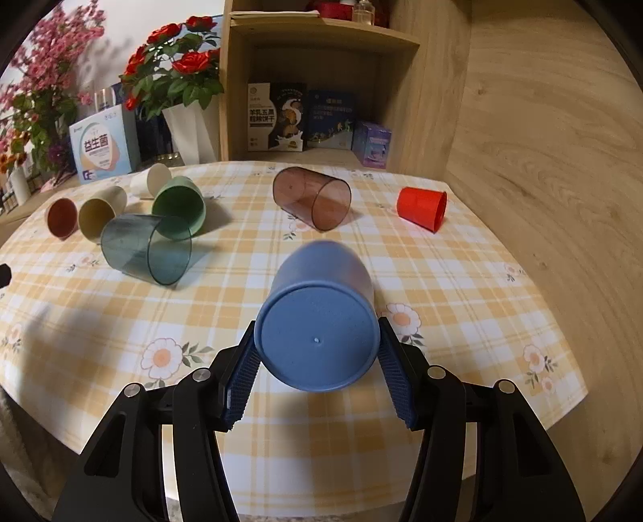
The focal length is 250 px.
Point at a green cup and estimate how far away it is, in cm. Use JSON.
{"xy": [179, 198], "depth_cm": 28.8}
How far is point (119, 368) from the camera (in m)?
0.144
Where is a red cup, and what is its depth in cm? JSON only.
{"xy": [422, 207], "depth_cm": 32.7}
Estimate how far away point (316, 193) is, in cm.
27.4
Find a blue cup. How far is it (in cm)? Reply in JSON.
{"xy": [316, 329], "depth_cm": 9.7}
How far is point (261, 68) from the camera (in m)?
0.616
